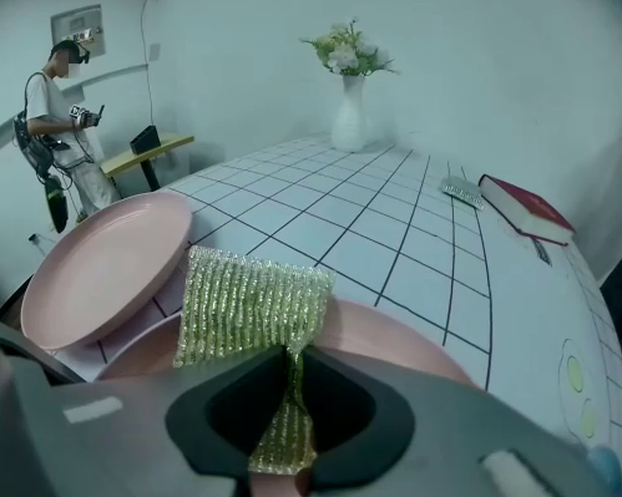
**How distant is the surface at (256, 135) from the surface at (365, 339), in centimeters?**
122.7 cm

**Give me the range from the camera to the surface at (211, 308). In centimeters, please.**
10.7 cm

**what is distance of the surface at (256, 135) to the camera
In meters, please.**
1.015 m

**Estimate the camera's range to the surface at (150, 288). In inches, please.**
4.6 in

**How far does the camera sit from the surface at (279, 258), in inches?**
7.5 in

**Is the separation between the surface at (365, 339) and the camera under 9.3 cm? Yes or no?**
no

